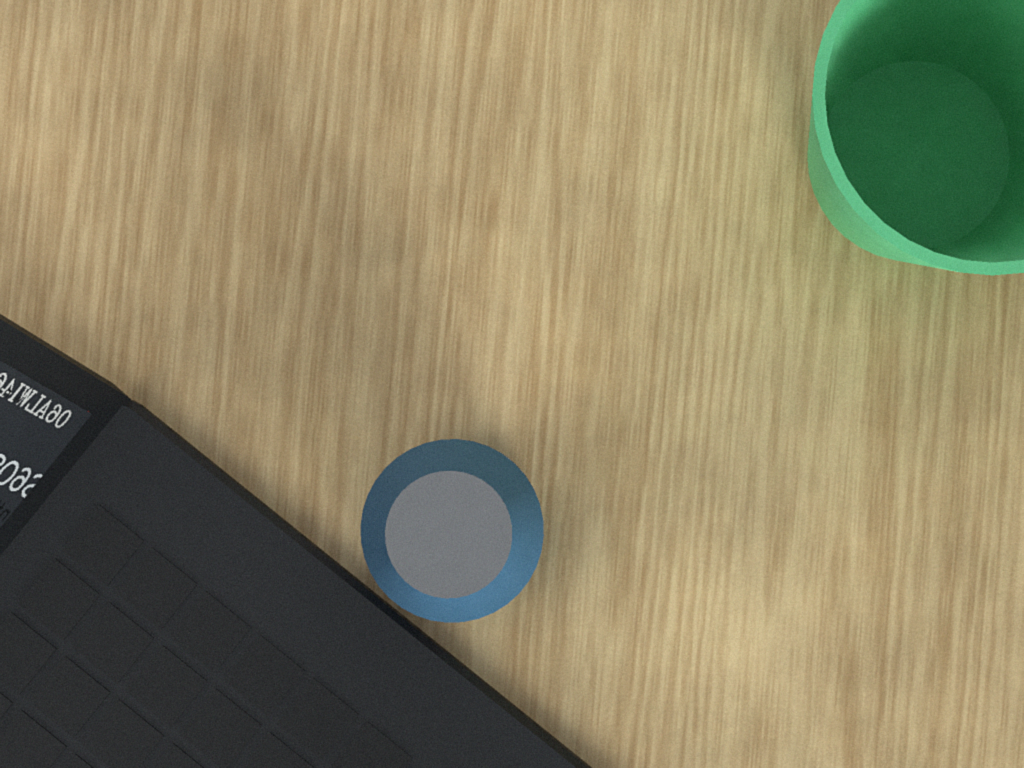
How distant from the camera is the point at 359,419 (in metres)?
0.65

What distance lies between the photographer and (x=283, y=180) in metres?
0.65

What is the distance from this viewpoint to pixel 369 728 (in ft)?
2.08

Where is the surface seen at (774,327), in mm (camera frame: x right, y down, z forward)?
(74, -16, 652)

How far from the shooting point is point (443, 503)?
0.55 m

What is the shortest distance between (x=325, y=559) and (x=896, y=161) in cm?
19.4

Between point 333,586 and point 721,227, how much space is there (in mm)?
148

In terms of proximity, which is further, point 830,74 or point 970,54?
point 970,54

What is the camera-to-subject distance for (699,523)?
651mm

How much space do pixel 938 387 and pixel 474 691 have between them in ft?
0.51

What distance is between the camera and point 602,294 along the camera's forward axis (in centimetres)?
65.3

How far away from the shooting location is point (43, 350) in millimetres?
600

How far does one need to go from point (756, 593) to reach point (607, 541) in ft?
0.14

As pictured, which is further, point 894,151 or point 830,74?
point 894,151

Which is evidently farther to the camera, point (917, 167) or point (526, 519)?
point (917, 167)

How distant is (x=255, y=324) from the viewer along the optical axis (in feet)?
2.14

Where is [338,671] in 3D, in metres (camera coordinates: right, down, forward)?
(-0.048, 0.079, 0.637)
